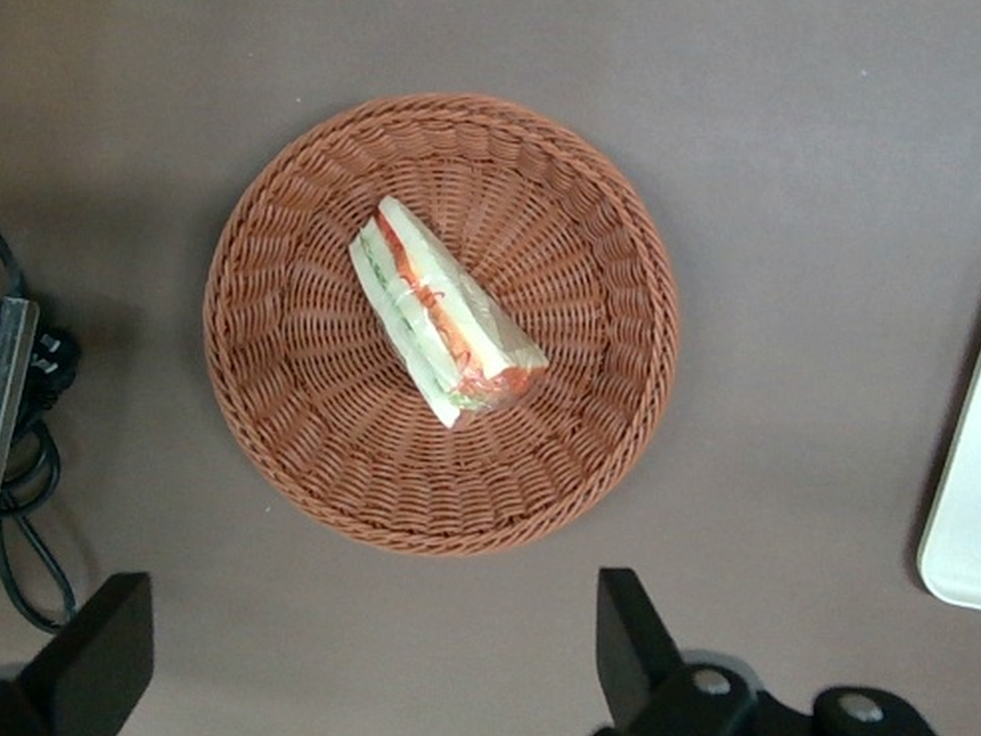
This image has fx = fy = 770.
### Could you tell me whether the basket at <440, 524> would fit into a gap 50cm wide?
yes

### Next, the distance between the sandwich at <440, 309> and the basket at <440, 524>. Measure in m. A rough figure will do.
0.17m

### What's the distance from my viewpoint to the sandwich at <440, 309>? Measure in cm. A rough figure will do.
43cm

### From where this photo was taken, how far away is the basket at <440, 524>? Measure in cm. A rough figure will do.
51cm

